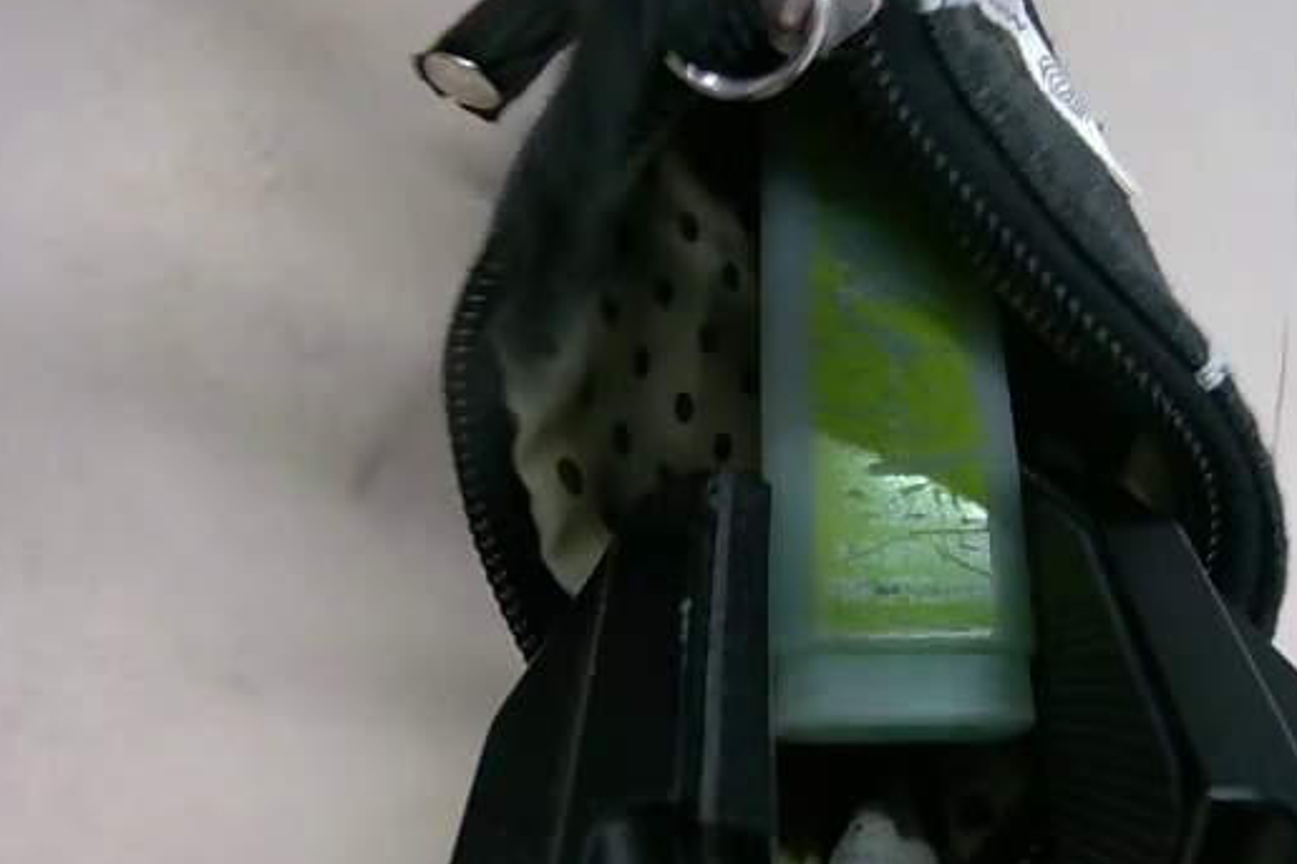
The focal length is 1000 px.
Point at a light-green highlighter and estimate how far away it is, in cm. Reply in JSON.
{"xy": [895, 469], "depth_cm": 8.5}
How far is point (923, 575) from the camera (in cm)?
8.1
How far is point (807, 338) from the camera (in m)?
0.09
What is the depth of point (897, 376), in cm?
8.8
